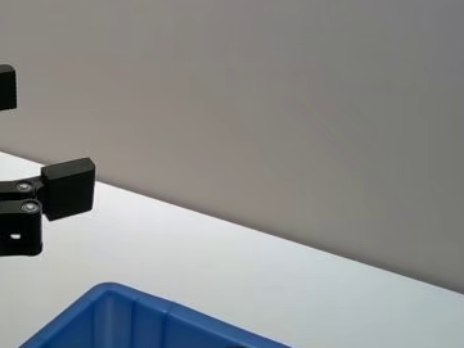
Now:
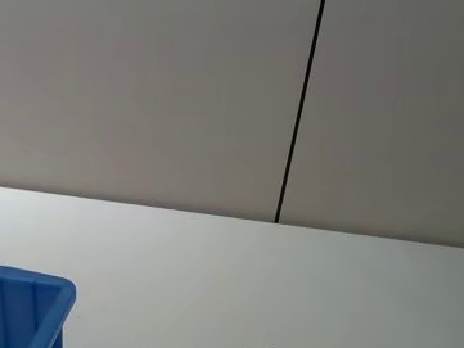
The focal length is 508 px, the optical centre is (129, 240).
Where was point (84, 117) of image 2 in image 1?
[356, 162]
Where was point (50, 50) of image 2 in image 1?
[334, 84]
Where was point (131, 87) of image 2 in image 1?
[428, 136]
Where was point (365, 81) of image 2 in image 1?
out of view
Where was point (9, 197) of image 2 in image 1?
[248, 236]
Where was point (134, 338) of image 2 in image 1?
out of view
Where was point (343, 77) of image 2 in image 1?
out of view
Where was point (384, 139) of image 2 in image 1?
out of view
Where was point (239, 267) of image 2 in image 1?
out of view
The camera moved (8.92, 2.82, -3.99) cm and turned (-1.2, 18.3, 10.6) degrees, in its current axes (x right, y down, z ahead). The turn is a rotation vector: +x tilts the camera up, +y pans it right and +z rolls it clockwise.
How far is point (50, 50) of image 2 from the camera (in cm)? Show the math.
Same point in image 1: (334, 84)
Lens distortion: small
Without the rotation = (334, 84) rotated by (1.2, -18.3, -10.6) degrees = (133, 64)
Shift in x = 133 - 50 = 83 px
Pixels from centre = 133 - 129 = 4 px
Depth = (focal length · move right - pixels from centre · move ahead) / shift = (508 · 8.92 - 4 · (-3.99)) / 83 = (4531.36 - (-15.96)) / 83 = 4547.32 / 83 = 54.8 cm
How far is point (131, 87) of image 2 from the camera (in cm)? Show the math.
Same point in image 1: (428, 136)
Lens distortion: small
Without the rotation = (428, 136) rotated by (1.2, -18.3, -10.6) degrees = (219, 104)
Shift in x = 219 - 131 = 88 px
Pixels from centre = 219 - 129 = 90 px
Depth = (focal length · move right - pixels from centre · move ahead) / shift = (508 · 8.92 - 90 · (-3.99)) / 88 = (4531.36 - (-359.1)) / 88 = 4890.46 / 88 = 55.6 cm
